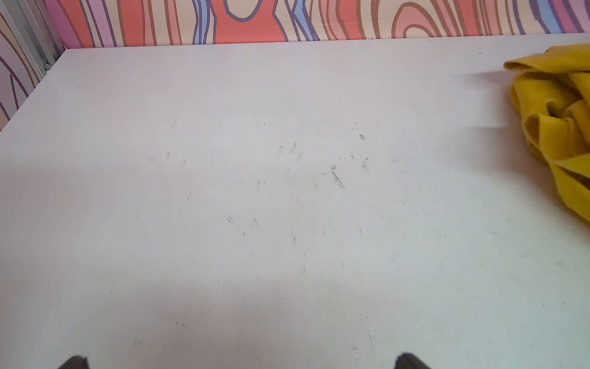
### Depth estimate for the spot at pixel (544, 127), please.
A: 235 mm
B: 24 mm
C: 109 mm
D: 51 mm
A

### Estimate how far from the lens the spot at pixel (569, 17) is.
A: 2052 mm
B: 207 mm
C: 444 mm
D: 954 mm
C

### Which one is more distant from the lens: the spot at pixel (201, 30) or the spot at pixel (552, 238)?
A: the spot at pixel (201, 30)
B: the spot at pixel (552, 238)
A

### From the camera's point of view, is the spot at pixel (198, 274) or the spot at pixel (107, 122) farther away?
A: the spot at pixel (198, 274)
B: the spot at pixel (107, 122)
B

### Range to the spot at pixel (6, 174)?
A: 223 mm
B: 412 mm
A

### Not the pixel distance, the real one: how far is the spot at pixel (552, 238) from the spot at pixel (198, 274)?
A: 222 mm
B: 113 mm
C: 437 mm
A

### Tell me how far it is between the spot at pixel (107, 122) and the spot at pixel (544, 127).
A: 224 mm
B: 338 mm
B

